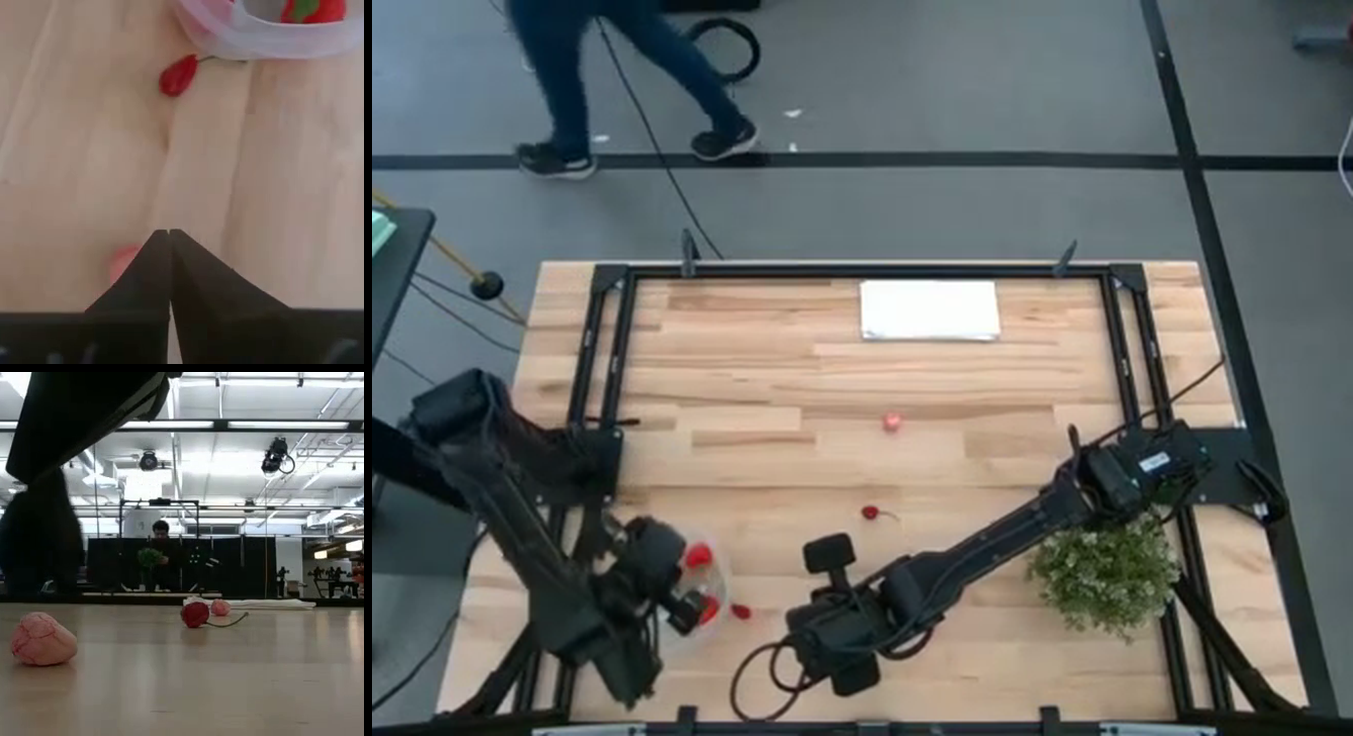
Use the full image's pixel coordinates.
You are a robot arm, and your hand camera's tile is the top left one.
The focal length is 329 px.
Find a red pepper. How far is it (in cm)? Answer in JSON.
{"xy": [179, 75], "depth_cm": 19.9}
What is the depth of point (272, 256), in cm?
20.3
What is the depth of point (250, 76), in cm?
22.2
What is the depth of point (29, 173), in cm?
17.8
